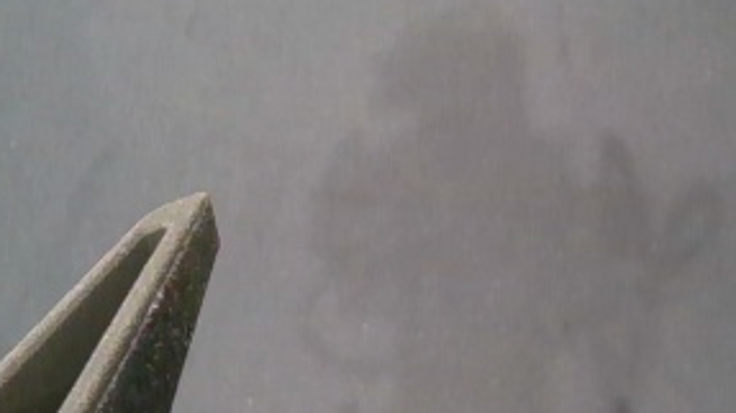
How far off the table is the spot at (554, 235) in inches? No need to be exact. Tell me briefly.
Measured up from the table, the spot at (554, 235) is at 0 in.
